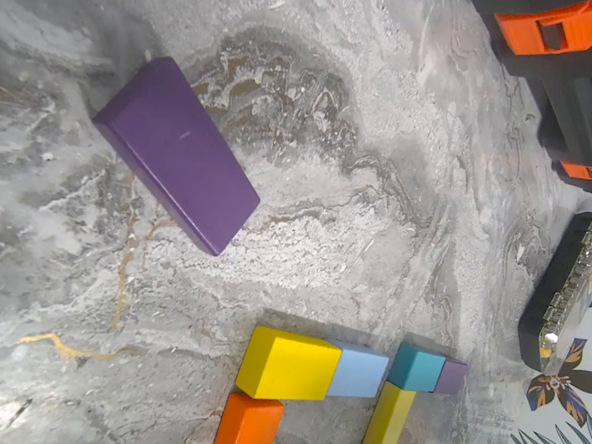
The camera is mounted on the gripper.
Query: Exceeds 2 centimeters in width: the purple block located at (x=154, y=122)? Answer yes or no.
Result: yes
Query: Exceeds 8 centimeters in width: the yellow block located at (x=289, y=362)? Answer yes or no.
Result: no
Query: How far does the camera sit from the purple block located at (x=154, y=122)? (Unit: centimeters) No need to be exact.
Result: approximately 13 centimeters
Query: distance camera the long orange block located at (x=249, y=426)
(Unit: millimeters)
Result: approximately 199 millimeters
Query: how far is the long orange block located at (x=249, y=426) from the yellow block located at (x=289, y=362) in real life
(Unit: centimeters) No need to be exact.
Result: approximately 3 centimeters
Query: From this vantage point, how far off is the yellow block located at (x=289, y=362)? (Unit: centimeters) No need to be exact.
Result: approximately 20 centimeters
